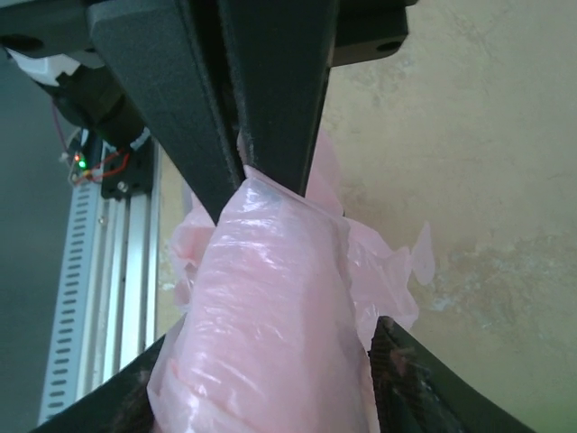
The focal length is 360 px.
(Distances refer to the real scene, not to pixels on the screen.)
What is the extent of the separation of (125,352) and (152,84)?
39.8 cm

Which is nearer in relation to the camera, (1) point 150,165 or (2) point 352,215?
(2) point 352,215

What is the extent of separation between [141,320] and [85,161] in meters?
0.255

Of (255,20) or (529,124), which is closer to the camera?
(255,20)

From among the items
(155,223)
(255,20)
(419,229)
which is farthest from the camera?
(155,223)

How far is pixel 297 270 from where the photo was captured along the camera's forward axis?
0.071 metres

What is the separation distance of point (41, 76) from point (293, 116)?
1.298 feet

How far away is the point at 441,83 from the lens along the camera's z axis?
455 millimetres

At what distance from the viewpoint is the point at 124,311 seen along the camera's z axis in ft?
1.346

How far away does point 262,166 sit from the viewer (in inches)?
3.06

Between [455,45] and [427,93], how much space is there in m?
0.089

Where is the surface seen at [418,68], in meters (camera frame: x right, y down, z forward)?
(0.177, -0.195, 0.471)

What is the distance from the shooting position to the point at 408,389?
69 mm

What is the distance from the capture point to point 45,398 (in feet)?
1.268

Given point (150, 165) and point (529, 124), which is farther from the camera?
point (150, 165)

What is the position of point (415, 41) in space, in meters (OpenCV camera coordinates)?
(0.179, -0.239, 0.489)

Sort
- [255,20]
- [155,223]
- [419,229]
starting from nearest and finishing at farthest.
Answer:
[255,20] → [419,229] → [155,223]

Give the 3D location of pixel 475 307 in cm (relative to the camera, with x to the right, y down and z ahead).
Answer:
(18.5, 9.1, 34.5)

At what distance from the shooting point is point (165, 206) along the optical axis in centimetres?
45.7

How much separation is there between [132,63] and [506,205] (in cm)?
41.0

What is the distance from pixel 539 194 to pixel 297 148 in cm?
40.3

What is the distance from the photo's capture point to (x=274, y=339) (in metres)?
0.065

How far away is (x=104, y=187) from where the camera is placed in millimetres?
474
